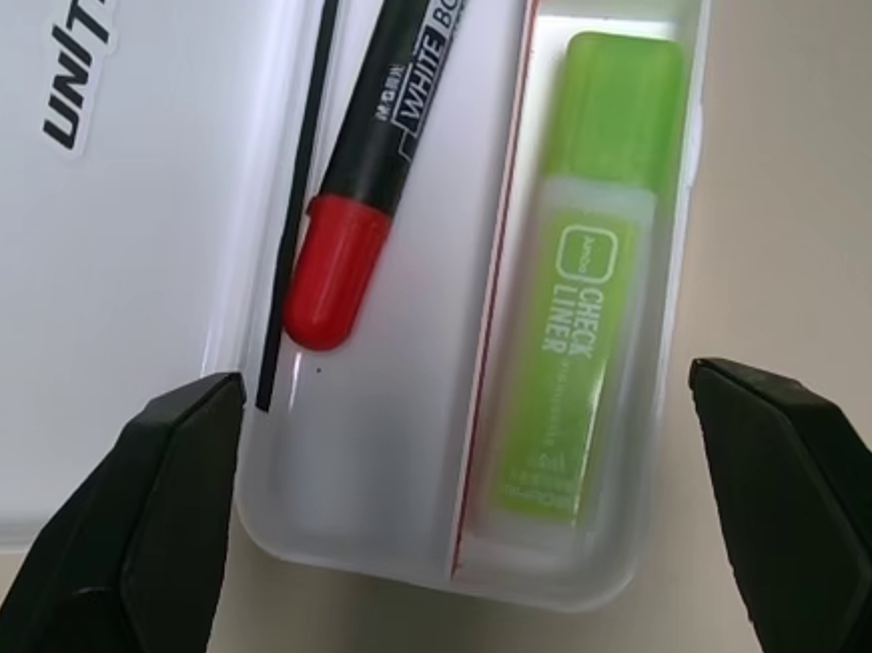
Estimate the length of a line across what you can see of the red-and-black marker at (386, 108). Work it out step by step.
Physical span ≈ 1.6 cm
Edges: (353, 97), (423, 121)
Apparent span = √((423 − 353)² + (121 − 97)²) = 74 px
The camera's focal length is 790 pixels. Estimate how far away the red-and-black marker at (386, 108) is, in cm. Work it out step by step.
Distance = focal length × physical span ÷ apparent span = 790 × 1.6 ÷ 74 = 17.1 cm
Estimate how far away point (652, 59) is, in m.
0.168
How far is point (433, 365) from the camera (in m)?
0.178
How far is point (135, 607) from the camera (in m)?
0.081
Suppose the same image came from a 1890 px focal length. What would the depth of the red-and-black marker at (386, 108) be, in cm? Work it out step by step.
Distance = focal length × physical span ÷ apparent span = 1890 × 1.6 ÷ 74 = 40.9 cm
